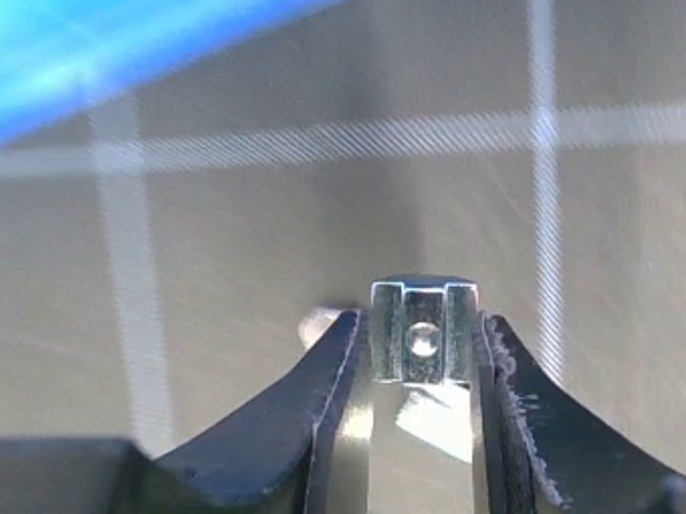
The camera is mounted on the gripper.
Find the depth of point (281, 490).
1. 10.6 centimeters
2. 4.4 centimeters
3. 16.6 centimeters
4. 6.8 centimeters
4. 6.8 centimeters

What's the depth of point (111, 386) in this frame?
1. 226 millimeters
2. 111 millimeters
1. 226 millimeters

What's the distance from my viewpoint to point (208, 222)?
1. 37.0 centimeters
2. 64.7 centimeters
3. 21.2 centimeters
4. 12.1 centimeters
3. 21.2 centimeters

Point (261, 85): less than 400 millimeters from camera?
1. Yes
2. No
1. Yes

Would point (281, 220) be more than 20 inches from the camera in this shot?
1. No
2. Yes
1. No

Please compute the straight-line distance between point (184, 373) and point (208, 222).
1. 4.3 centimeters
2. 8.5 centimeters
1. 4.3 centimeters

